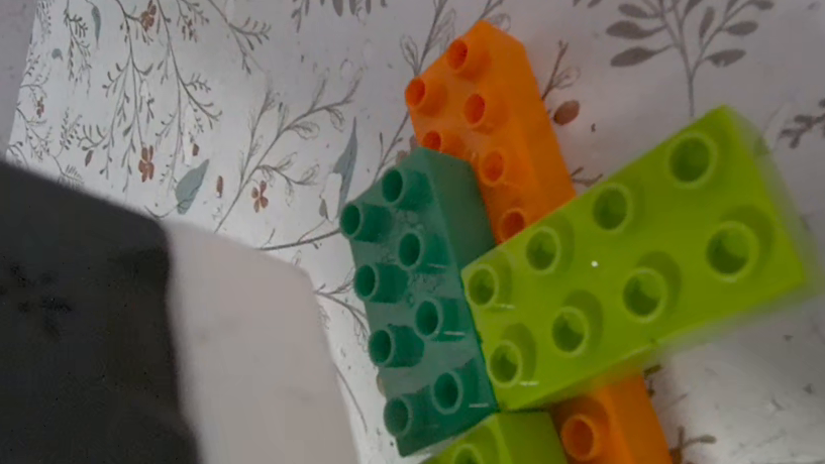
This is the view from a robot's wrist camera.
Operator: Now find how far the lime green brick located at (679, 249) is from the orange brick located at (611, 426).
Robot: 4 cm
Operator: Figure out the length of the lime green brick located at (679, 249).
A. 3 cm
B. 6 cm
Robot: B. 6 cm
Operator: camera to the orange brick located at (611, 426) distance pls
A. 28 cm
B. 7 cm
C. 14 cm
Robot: C. 14 cm
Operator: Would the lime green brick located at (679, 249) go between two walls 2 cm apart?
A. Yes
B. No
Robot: B. No
